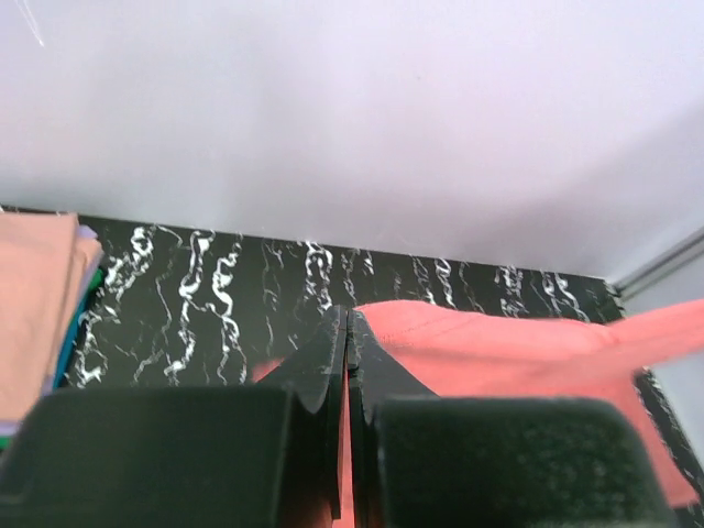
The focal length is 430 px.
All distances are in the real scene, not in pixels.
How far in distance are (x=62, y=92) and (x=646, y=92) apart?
61.8 centimetres

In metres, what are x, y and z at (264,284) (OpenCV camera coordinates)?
(-0.120, 0.022, 0.577)

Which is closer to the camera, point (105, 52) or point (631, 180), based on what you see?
point (105, 52)

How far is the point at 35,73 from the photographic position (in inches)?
15.15

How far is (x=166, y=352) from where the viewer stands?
1.581 ft

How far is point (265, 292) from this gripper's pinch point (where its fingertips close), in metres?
0.44

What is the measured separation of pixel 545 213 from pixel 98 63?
598 mm

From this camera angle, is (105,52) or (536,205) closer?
(105,52)

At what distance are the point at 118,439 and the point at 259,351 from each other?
50.5 cm

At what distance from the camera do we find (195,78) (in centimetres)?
40.7

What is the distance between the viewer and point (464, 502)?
0.096 ft

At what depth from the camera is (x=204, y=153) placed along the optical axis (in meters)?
0.48

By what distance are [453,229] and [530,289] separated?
208mm

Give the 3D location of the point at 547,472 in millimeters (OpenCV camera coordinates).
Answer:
(14, 15, 30)

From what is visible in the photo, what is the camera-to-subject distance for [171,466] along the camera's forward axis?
0.03 meters

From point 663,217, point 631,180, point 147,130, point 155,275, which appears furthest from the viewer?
point 663,217

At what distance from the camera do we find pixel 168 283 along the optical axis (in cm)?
52.9

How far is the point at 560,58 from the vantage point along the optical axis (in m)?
0.43

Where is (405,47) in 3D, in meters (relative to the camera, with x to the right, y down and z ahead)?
(0.049, -0.210, 0.406)

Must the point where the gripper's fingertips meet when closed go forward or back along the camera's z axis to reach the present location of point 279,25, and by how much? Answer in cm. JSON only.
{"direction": "forward", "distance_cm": 22.6}

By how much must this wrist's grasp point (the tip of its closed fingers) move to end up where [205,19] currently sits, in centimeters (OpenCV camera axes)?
(-12.5, -23.2, 21.4)

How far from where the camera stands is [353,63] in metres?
0.41

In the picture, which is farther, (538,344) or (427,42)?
(427,42)

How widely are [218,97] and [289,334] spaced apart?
288 mm

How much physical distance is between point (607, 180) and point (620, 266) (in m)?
0.29

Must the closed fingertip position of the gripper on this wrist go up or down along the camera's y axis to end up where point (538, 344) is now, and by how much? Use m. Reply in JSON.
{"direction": "down", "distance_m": 0.039}

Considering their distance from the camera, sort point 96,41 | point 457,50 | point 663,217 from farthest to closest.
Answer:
point 663,217 → point 457,50 → point 96,41
